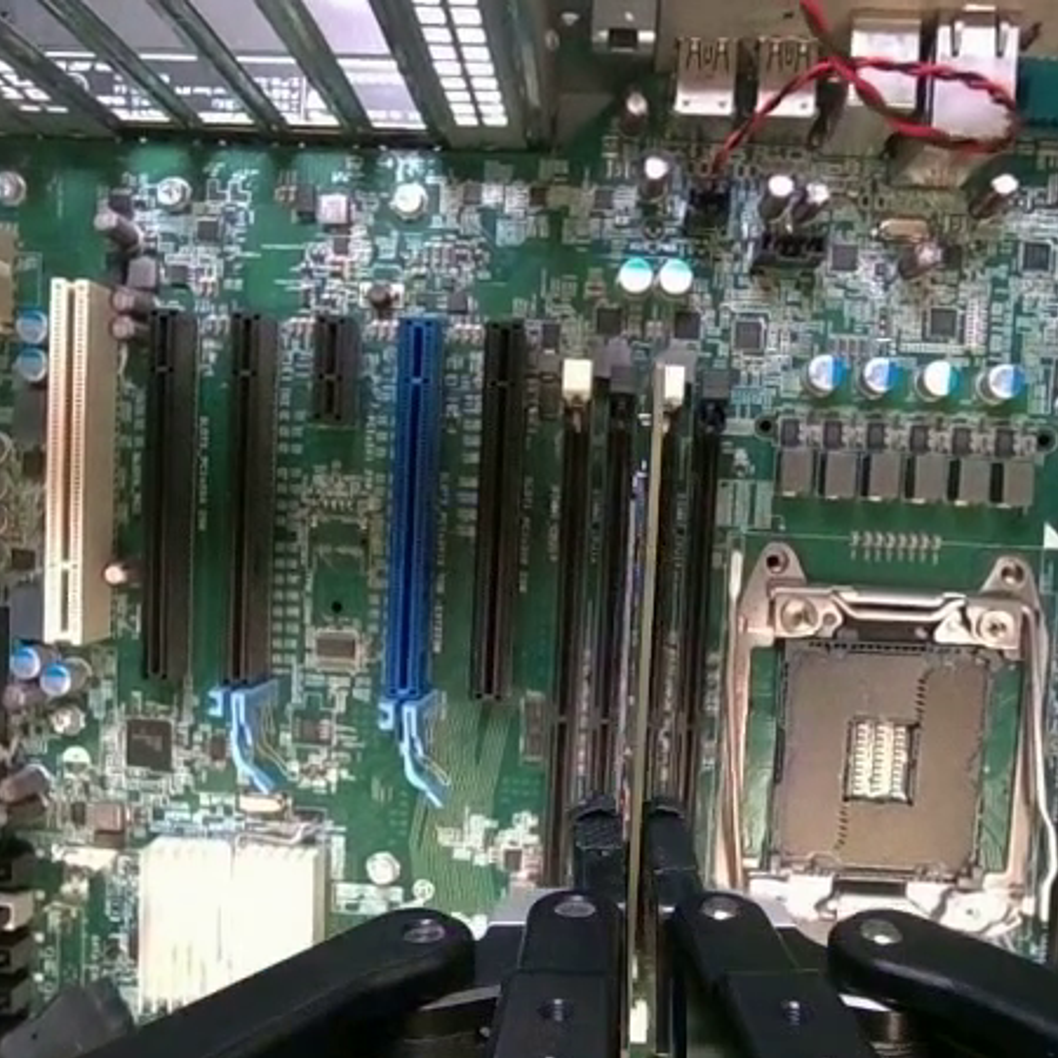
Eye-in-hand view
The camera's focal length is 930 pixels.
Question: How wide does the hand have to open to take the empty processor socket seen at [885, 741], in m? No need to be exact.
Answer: 0.05

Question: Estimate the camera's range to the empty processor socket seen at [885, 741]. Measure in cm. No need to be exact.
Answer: 22

